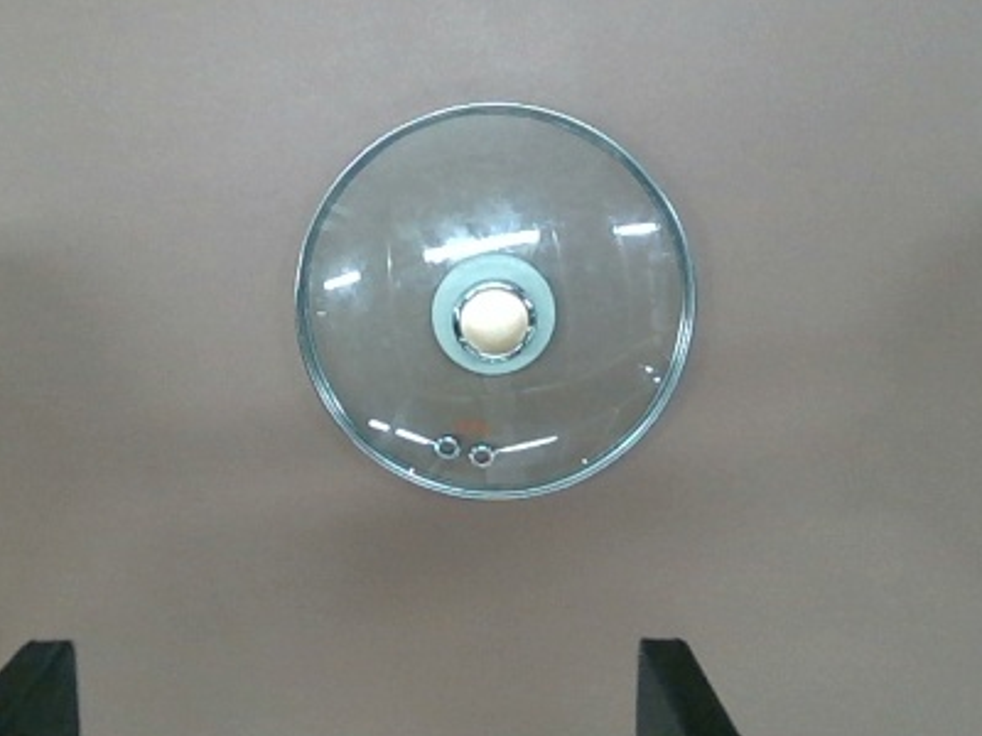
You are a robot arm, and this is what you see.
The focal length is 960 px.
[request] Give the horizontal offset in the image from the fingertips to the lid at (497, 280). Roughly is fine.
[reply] Right 2 in.
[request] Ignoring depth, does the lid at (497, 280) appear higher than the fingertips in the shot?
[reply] Yes.
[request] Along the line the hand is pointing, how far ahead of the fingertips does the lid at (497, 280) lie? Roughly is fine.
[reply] 15 in.
